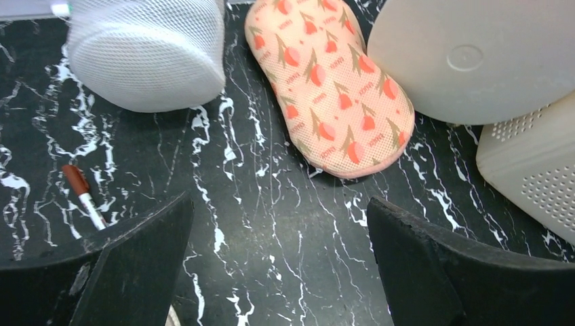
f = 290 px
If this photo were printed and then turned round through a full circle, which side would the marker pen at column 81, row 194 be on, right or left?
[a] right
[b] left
b

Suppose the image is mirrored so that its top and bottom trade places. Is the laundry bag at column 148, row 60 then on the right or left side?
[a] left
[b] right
a

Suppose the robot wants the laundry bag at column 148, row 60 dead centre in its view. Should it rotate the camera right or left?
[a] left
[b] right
a

